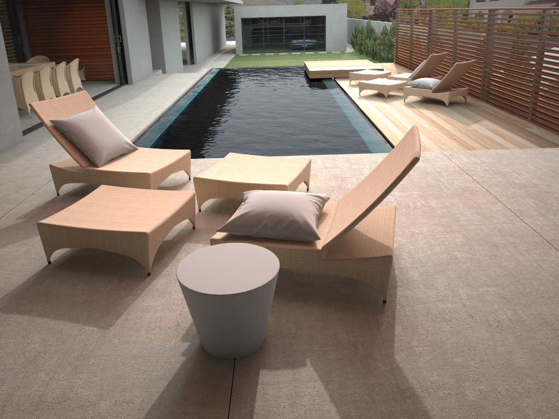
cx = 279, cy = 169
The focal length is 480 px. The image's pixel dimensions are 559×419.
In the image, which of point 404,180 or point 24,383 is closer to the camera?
point 24,383

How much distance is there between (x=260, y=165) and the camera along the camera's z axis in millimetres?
4091

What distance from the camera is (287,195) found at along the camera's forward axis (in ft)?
9.52

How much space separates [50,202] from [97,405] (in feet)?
8.50

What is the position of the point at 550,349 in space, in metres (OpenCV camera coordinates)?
(1.24, 0.83, 2.21)

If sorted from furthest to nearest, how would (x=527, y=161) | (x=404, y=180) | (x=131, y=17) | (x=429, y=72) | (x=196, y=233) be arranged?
1. (x=131, y=17)
2. (x=429, y=72)
3. (x=527, y=161)
4. (x=404, y=180)
5. (x=196, y=233)

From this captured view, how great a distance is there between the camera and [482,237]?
10.8ft

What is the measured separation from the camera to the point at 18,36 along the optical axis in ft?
44.4

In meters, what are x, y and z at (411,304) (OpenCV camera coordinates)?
(0.70, 0.72, 2.58)

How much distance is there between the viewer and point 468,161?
16.0 feet

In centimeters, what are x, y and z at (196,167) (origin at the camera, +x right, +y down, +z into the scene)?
(-85, -1, 495)

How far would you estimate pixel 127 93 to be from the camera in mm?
11688

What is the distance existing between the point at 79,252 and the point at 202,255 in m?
1.34

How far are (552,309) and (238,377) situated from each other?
5.41ft

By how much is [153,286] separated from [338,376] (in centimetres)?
125

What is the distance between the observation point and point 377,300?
2.62 meters

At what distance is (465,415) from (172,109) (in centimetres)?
856

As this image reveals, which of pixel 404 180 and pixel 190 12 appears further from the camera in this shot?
pixel 190 12

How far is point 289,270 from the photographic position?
9.65 feet

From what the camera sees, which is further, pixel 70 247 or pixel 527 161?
pixel 527 161

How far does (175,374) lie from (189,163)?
8.54ft

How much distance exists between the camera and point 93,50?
17.2 m

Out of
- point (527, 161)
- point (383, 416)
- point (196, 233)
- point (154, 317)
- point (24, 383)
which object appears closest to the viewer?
point (383, 416)
